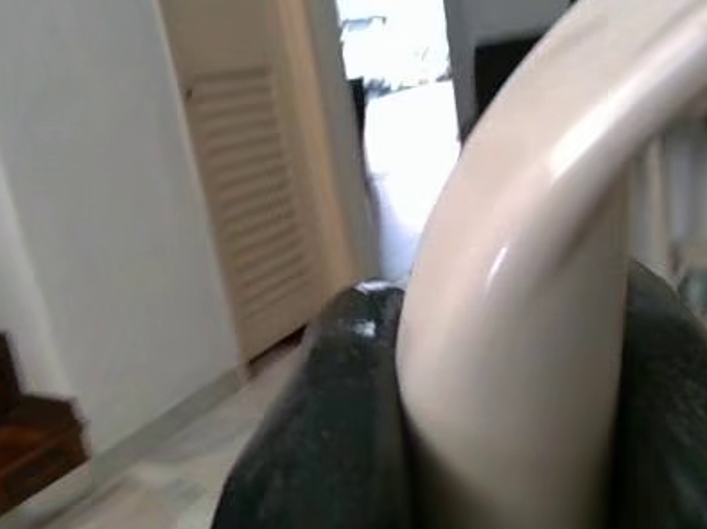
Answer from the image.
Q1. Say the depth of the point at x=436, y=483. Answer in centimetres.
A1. 6.5 centimetres

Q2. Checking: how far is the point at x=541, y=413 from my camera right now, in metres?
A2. 0.060 metres

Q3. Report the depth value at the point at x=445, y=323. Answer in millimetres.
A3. 60 millimetres

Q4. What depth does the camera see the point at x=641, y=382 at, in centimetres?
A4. 6.3 centimetres

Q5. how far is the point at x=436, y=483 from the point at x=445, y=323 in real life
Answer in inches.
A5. 0.6 inches

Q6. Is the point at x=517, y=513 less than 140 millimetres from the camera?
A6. yes

